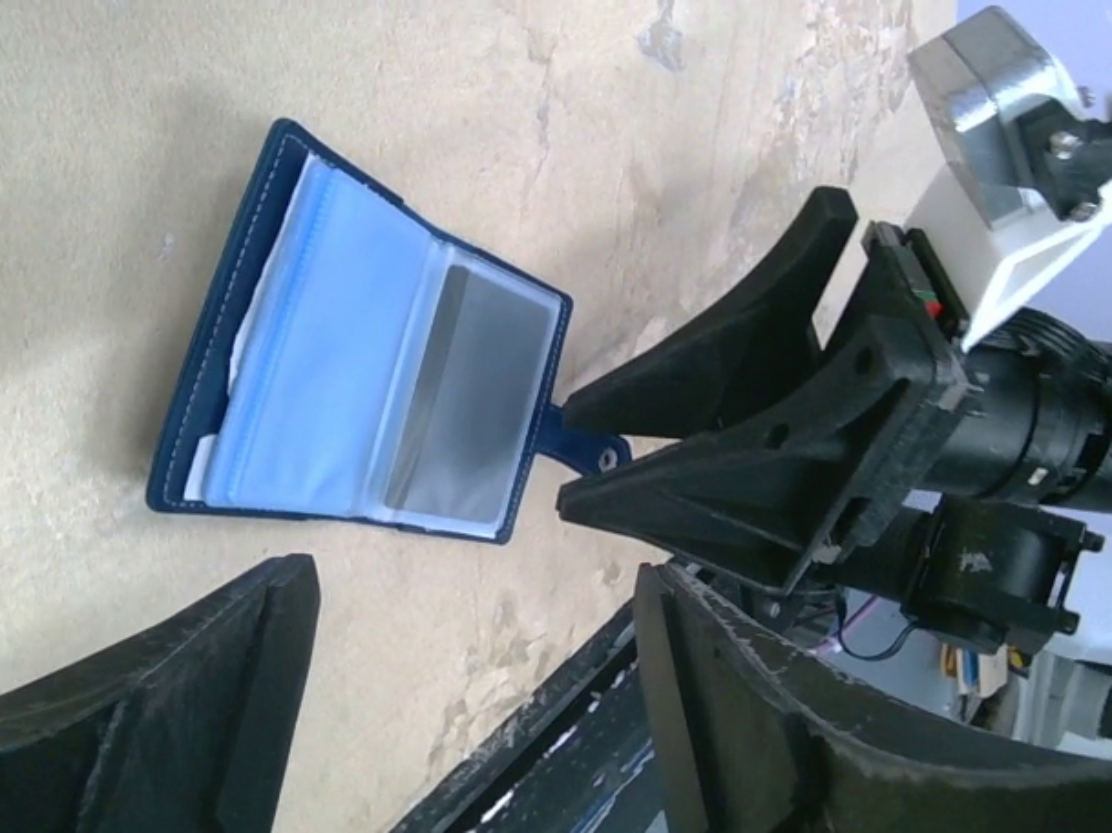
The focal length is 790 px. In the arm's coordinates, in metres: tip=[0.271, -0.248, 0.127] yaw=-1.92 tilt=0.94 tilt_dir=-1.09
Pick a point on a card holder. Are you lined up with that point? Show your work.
Card holder: at (360, 406)
Going straight down, the gripper lands at: (256, 483)
Offset right in the picture ≈ 0.039 m
Offset up in the picture ≈ 0.016 m
Picture right, in the arm's axes = (cos(yaw), sin(yaw)) = (cos(-1.92), sin(-1.92)) = (-0.342, -0.940)
Picture up, in the arm's axes = (-sin(yaw), cos(yaw)) = (0.940, -0.342)
Move = offset right × picture right + offset up × picture up = 0.039 × (-0.342, -0.940) + 0.016 × (0.940, -0.342) = (0.002, -0.042) m
Goal = tip + move = (0.271, -0.248) + (0.002, -0.042) = (0.273, -0.290) m
Distance to move = √(0.002² + (-0.042)²) = 0.042 m
Lined up (within 0.02 m)? 0.042 ≥ 0.02, so no
